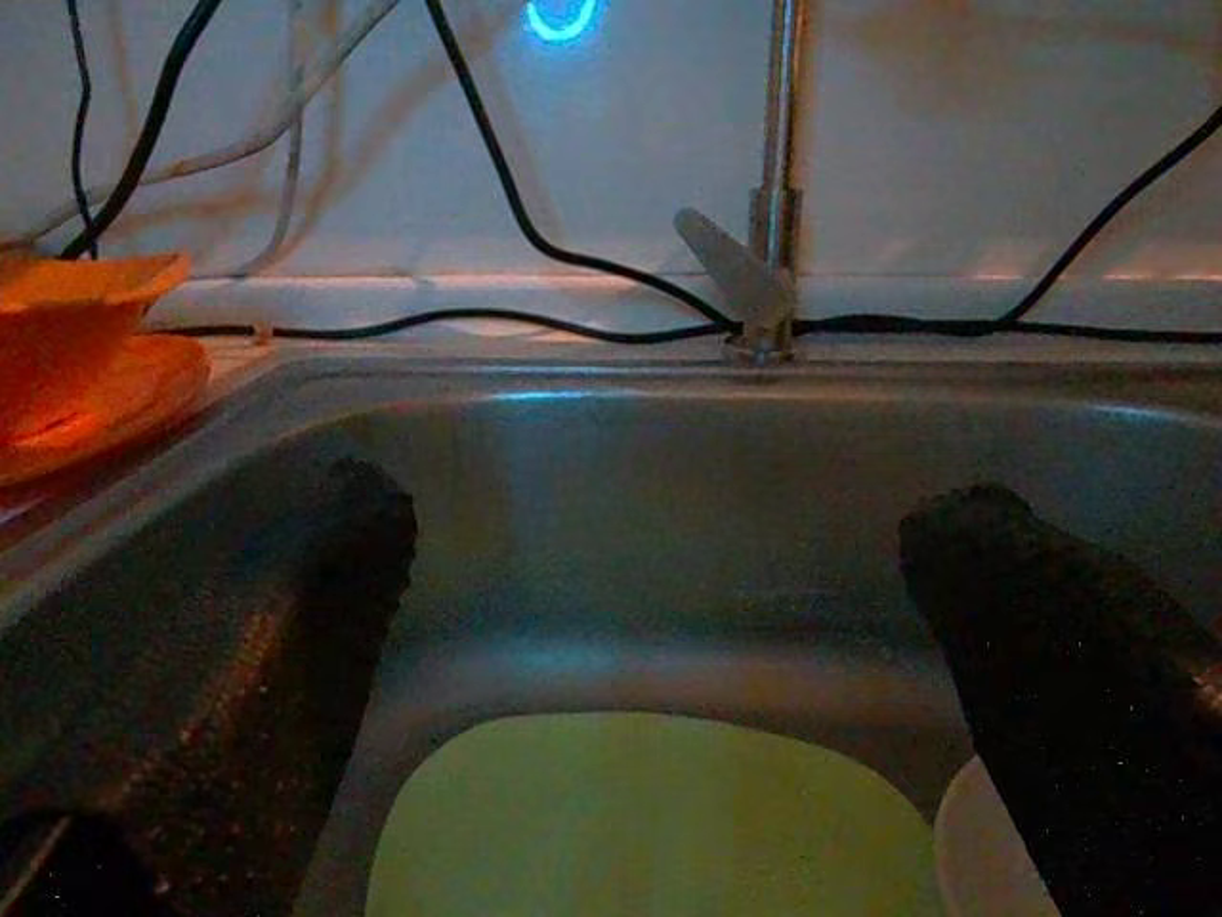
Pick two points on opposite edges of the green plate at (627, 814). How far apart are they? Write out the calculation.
Real size ≈ 22.7 cm
Opposite edges: (390, 814), (917, 814)
Size in pixels = 917 - 390 = 527 px
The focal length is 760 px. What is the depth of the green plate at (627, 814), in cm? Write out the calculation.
Distance from the camera = focal length * real size / size in pixels = 760 * 22.7 / 527 = 32.7 cm
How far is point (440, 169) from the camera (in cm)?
42.4
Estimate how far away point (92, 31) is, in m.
0.39
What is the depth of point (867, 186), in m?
0.43
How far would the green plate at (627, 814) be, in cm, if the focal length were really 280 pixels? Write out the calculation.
Distance from the camera = focal length * real size / size in pixels = 280 * 22.7 / 527 = 12.1 cm
